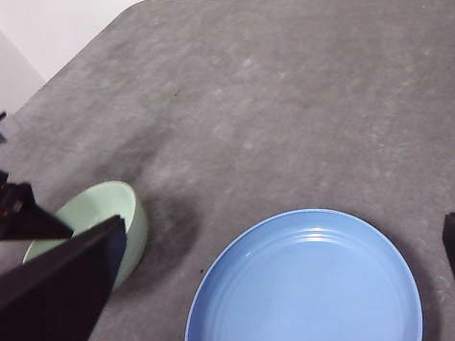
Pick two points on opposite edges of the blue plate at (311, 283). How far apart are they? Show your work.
True size: about 18.9 cm
Edge pixels: (202, 282), (414, 282)
Apparent size = 414 - 202 = 212 px
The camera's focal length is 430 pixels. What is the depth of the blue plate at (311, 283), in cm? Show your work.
Depth = focal length * true size / apparent size = 430 * 18.9 / 212 = 38.3 cm
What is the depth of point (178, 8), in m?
0.912
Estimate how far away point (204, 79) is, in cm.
69.2
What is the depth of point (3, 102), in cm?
137.8
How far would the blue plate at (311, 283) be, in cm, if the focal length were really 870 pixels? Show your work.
Depth = focal length * true size / apparent size = 870 * 18.9 / 212 = 77.6 cm
